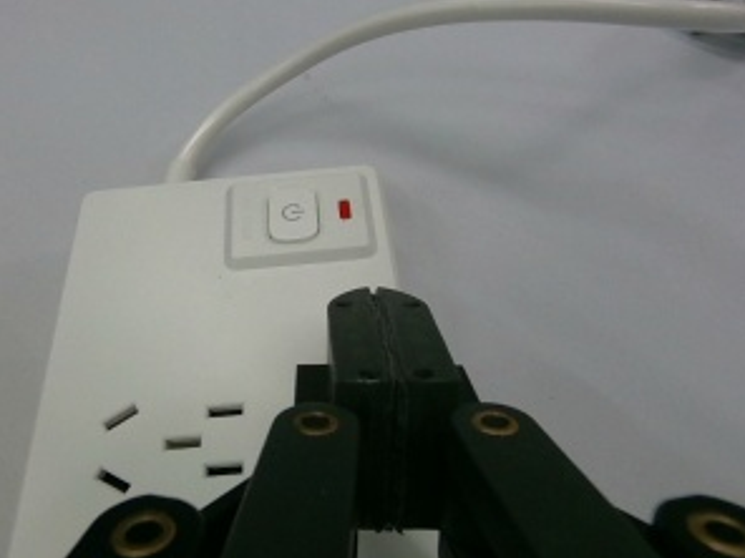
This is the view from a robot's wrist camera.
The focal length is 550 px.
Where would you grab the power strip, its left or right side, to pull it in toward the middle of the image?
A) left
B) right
B)
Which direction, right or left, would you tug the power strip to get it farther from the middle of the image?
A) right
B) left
B)
